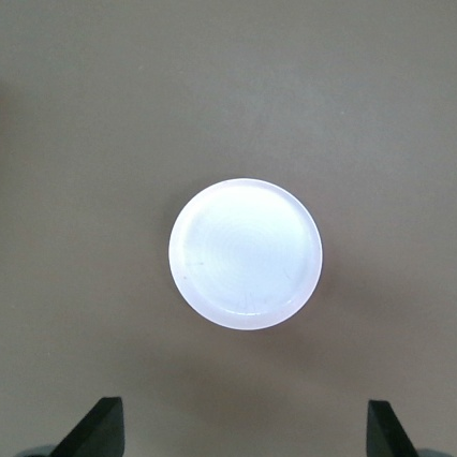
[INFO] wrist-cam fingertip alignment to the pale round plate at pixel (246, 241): 2.3 centimeters left / 4.0 centimeters up
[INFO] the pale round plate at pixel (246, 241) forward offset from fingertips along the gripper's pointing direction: 35.4 centimeters
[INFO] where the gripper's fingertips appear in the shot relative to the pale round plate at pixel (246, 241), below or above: below
